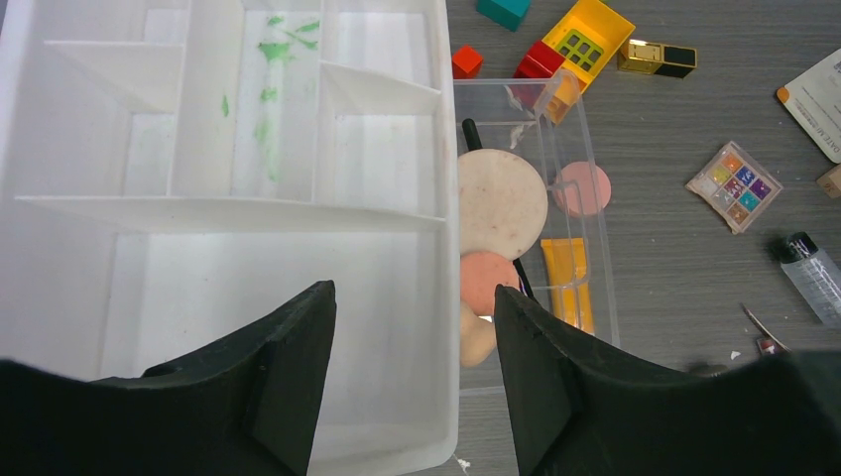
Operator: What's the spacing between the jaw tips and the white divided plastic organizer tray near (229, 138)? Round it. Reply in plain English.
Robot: The white divided plastic organizer tray near (229, 138) lies roughly 5 inches from the fingertips.
